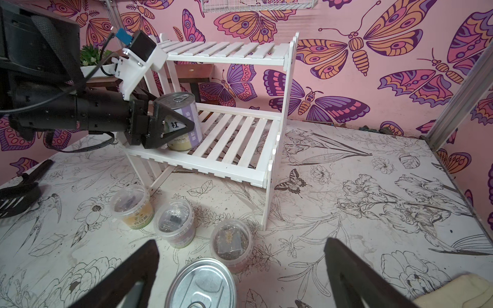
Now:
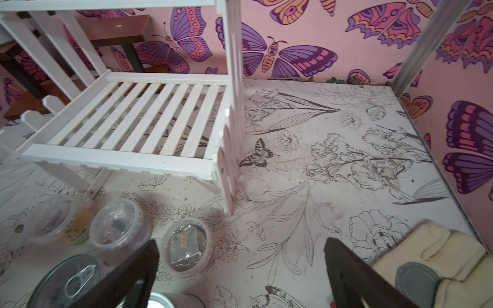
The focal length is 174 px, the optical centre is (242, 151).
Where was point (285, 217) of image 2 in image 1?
[316, 241]
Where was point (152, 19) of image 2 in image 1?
[214, 67]
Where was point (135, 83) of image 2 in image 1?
[202, 111]
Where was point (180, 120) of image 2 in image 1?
[236, 141]
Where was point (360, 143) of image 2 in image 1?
[393, 187]
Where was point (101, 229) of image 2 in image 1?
[162, 218]
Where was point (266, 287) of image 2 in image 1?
[296, 301]
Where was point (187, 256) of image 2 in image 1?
[231, 250]
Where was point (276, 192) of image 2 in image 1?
[308, 217]
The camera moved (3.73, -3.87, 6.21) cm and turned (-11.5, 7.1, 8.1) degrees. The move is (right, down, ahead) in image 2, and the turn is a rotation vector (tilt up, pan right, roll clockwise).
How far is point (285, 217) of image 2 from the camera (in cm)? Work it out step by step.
Same point in image 1: (316, 241)
Lens distortion: small, but non-square pixels can throw off triangulation
Depth ≈ 31.2 cm
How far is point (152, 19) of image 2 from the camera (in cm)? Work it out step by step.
Same point in image 1: (214, 67)
Lens distortion: small, but non-square pixels can throw off triangulation
Depth ≈ 54.5 cm
